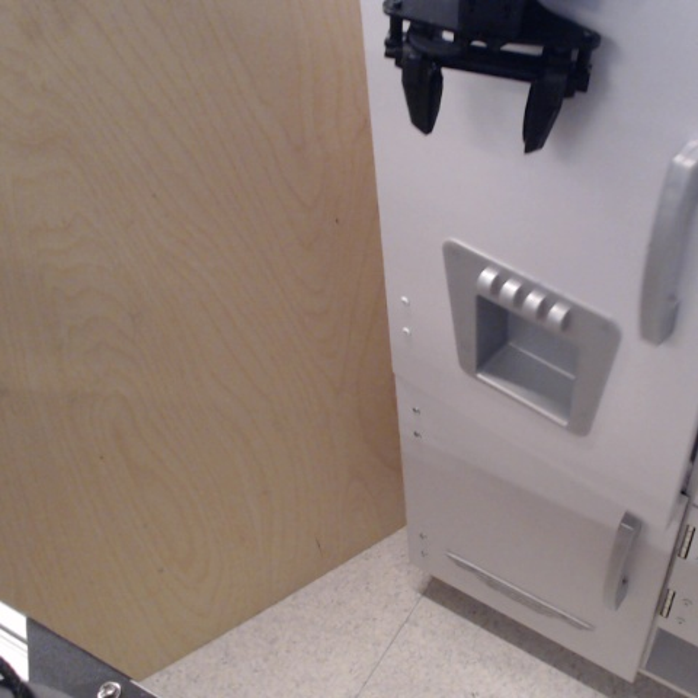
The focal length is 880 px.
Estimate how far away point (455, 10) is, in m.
0.416
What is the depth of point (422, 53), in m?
0.421
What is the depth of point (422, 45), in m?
0.422
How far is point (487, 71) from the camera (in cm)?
43.2
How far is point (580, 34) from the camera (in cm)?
41.3
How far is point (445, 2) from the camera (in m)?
0.419
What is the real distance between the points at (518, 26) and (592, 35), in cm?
3.7
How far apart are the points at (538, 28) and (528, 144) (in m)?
0.061
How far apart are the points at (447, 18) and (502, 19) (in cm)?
2.9
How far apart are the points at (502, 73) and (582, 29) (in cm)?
4.3
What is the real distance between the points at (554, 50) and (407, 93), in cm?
7.5
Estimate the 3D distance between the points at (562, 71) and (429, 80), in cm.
6.5
